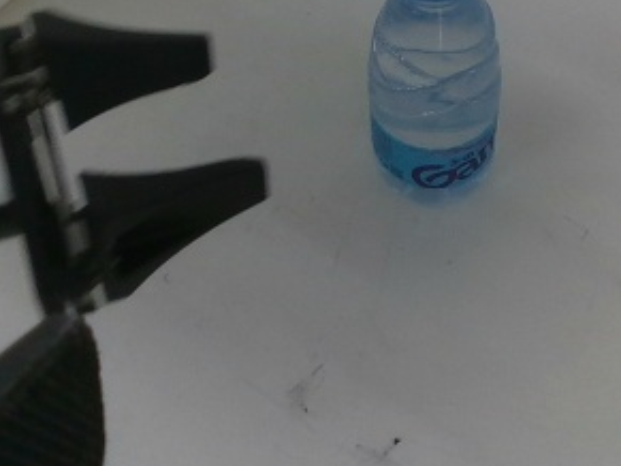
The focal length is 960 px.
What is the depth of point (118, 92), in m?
0.421
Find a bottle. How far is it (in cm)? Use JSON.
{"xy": [434, 45], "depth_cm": 42.0}
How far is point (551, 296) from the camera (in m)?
0.482
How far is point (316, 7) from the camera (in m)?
0.604
